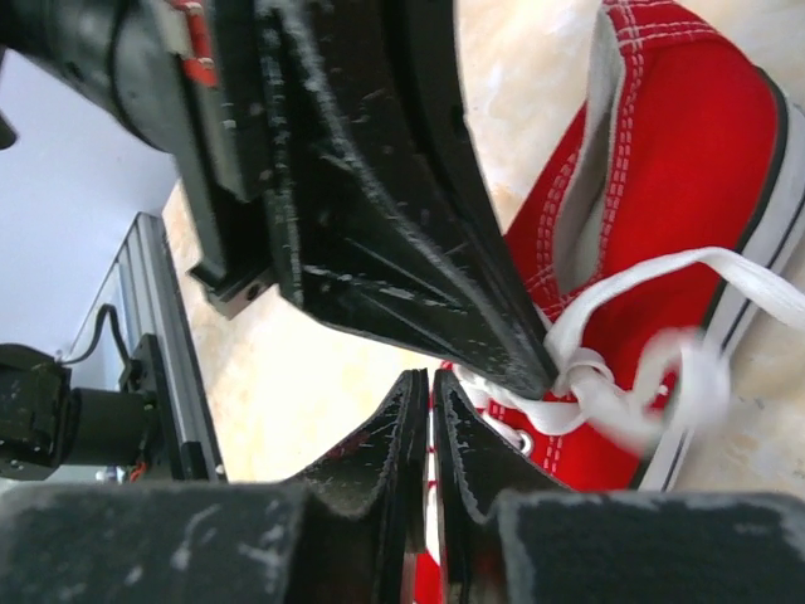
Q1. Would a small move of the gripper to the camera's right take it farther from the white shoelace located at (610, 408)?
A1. No

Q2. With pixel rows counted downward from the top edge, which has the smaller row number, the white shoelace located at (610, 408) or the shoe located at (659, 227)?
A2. The shoe

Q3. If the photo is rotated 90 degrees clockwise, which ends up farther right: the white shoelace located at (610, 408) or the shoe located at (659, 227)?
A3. The shoe

